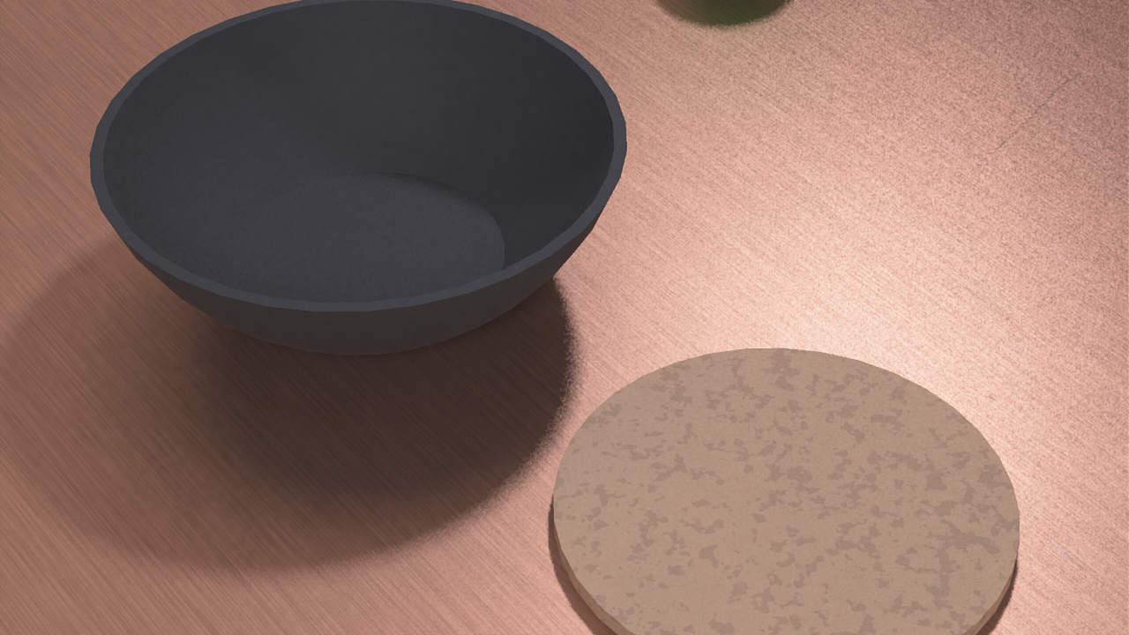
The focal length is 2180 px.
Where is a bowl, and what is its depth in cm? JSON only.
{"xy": [359, 169], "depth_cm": 55.0}
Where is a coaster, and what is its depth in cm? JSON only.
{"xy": [784, 503], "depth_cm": 46.2}
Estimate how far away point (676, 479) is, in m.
0.467
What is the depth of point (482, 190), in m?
0.541
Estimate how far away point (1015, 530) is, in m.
0.456
